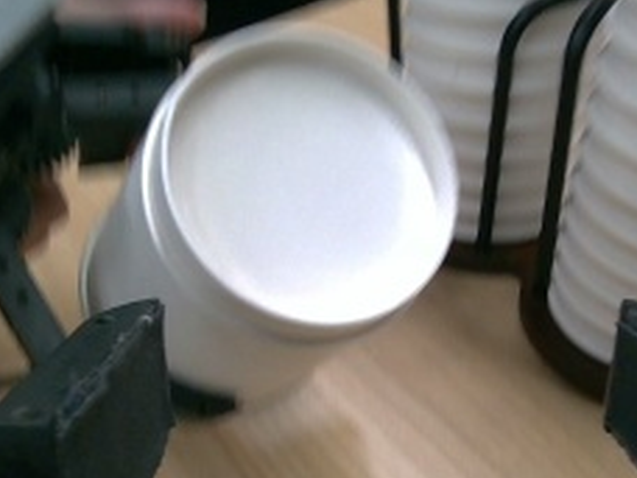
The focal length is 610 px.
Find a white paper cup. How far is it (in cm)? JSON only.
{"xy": [280, 222], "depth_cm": 15.0}
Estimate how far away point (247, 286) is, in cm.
14.3
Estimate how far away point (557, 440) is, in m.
0.230
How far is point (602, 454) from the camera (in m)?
0.224
